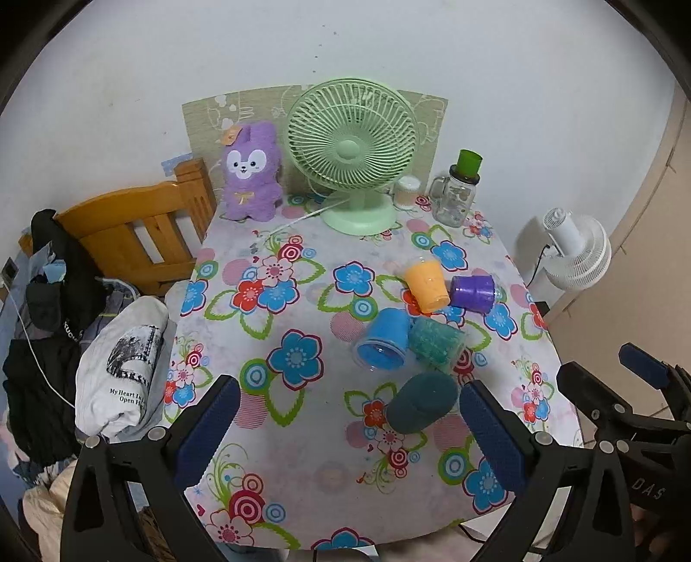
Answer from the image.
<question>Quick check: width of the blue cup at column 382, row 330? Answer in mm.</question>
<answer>61mm, roughly.</answer>
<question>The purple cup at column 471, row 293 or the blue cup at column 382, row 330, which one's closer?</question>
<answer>Pretty sure it's the blue cup.</answer>
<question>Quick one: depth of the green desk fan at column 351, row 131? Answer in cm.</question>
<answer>About 33.3cm from the camera.</answer>
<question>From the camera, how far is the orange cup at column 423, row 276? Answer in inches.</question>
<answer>It's roughly 16.8in from the lens.</answer>
